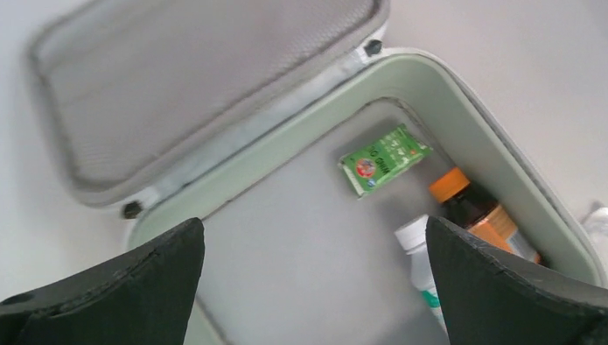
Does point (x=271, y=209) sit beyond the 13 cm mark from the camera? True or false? true
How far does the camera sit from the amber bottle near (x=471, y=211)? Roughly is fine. Maybe 27 cm.
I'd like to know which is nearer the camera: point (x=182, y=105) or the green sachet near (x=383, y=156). Point (x=182, y=105) is the nearer one.
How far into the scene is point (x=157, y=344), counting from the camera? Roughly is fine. 11 cm or so.
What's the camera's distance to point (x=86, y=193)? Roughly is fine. Approximately 23 cm.
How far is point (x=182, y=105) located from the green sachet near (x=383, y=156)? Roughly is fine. About 15 cm apart.
